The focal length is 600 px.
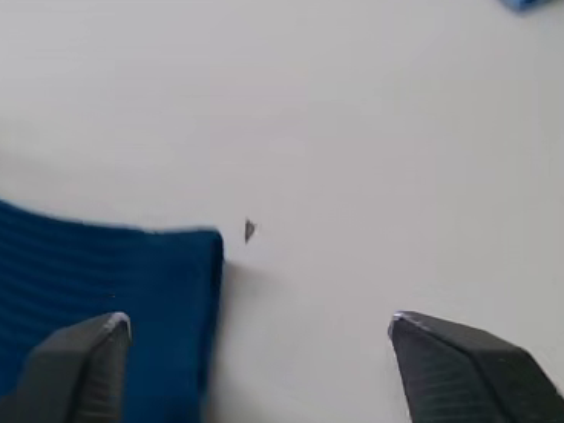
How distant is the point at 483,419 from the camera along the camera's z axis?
7.2 cm

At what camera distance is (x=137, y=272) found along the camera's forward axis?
0.146m

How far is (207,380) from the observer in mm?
122

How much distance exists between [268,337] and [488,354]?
59mm

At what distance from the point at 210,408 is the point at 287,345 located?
0.021 m

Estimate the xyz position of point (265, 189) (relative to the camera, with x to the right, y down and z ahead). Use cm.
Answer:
(-0.4, -0.5, 15.6)

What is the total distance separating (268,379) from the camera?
12.1cm

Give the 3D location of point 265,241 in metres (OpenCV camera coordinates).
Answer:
(-0.004, 0.007, 0.145)

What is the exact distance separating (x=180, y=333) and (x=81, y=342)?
53 millimetres

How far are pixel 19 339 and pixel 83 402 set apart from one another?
0.271 feet

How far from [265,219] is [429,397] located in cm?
7.0

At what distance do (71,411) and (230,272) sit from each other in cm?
7.8

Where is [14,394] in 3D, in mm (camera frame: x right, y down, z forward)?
(-31, 21, 66)

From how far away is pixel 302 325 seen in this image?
129mm

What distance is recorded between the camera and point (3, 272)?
0.152 metres

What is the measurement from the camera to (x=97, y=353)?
7.6cm

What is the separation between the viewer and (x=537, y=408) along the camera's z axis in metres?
0.069

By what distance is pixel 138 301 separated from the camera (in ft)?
0.462
